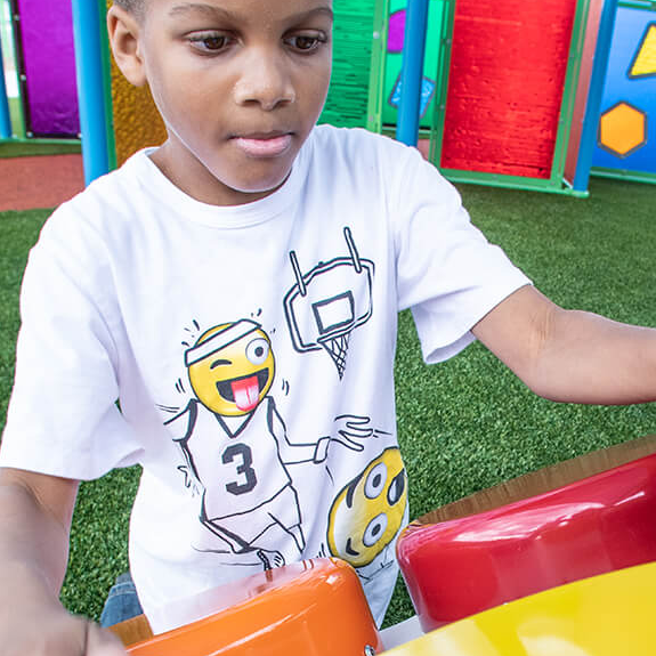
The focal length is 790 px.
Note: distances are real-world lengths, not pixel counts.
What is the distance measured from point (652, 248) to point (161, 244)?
11.3 ft

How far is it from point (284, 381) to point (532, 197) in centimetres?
408

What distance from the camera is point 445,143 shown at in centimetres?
477

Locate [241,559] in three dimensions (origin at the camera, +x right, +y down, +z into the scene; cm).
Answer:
(-9, 25, 85)

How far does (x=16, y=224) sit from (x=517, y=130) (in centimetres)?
282

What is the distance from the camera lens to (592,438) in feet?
6.22

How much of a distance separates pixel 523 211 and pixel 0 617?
157 inches

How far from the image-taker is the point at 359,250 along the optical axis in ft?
2.72

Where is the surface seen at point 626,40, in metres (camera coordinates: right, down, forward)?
(2.14, -2.06, 5.44)

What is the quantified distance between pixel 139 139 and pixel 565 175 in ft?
12.6

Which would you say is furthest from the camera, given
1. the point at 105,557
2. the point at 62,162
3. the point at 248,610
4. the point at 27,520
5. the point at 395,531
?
the point at 62,162

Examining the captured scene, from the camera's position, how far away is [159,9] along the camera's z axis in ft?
2.14

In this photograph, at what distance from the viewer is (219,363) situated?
0.78 m

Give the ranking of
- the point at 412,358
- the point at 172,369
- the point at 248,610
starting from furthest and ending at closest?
the point at 412,358
the point at 172,369
the point at 248,610

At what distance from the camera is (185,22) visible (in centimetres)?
63

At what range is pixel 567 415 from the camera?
201 cm

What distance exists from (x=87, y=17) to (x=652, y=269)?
8.08 ft

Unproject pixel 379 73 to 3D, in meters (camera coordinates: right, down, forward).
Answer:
(0.28, -1.35, 4.19)

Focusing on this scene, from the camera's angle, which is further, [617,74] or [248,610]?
[617,74]

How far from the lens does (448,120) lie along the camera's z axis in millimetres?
4727

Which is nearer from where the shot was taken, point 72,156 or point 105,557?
point 105,557

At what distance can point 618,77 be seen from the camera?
556 centimetres

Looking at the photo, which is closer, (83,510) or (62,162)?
(83,510)
